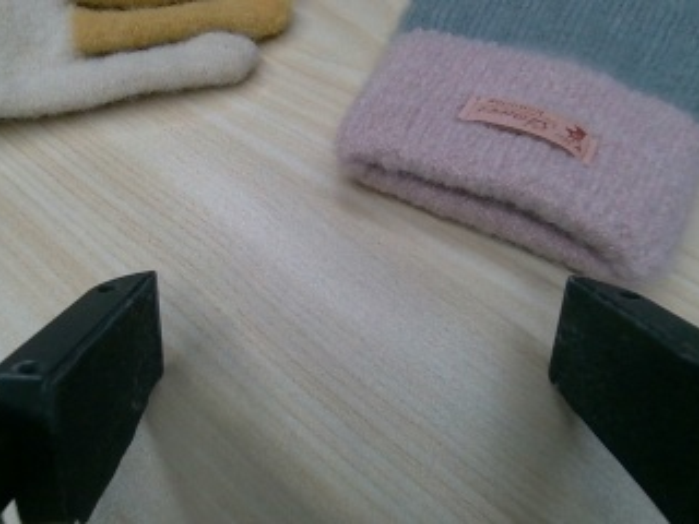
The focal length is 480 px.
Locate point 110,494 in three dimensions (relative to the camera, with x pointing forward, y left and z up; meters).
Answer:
(0.086, 0.045, -0.044)

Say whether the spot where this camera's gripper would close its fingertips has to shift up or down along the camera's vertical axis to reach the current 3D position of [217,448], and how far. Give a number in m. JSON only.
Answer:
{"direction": "down", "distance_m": 0.030}

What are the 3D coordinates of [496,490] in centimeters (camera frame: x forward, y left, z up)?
(9.2, -2.8, -4.3)

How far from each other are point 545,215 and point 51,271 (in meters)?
0.113

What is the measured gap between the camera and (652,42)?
0.143 meters

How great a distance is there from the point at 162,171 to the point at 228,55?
0.139ft

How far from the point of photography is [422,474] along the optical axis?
93 millimetres

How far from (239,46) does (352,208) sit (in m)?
0.063

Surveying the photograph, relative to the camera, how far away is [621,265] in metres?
0.106

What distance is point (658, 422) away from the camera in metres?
0.069

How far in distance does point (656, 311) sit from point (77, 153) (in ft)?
0.445

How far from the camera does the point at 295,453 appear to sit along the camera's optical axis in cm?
9.3

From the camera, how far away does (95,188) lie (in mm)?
119

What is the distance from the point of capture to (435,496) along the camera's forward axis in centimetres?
9.1

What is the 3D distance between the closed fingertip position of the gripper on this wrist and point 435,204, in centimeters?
3.0

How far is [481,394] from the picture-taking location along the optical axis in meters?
0.101

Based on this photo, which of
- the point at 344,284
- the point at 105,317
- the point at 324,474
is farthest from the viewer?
the point at 344,284

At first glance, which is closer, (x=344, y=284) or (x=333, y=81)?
(x=344, y=284)

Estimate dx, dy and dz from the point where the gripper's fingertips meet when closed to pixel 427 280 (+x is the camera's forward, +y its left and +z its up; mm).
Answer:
(0, -19, 2)

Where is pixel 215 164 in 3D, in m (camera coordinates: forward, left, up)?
(0.125, 0.036, 0.026)

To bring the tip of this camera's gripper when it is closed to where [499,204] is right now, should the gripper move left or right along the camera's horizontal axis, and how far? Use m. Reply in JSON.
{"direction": "right", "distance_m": 0.035}

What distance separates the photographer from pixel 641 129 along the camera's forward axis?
118 millimetres

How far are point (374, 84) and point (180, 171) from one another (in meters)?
0.056

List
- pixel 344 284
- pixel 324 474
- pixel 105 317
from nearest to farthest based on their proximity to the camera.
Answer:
pixel 105 317, pixel 324 474, pixel 344 284

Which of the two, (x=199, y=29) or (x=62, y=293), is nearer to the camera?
(x=62, y=293)
